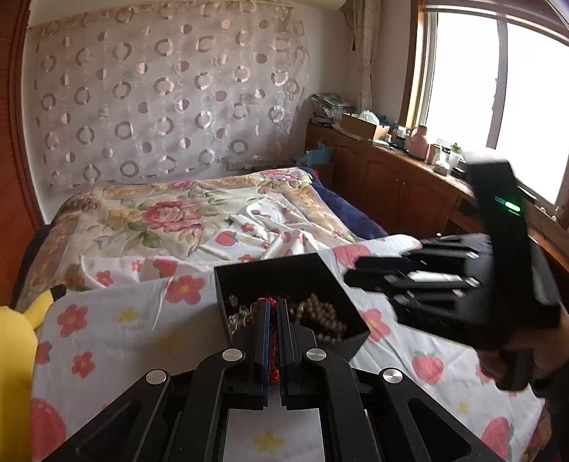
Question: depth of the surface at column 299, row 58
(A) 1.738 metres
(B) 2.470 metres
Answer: (A)

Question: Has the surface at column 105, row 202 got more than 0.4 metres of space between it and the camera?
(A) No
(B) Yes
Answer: (B)

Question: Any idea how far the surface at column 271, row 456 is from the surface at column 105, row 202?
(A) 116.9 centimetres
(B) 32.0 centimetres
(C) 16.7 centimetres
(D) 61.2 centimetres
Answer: (A)

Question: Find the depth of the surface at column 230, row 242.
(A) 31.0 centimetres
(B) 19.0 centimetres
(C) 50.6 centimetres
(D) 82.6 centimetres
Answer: (D)

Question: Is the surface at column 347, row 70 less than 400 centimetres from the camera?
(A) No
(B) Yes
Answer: (B)

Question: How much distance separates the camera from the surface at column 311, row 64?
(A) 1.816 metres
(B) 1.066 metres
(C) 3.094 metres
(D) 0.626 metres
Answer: (A)

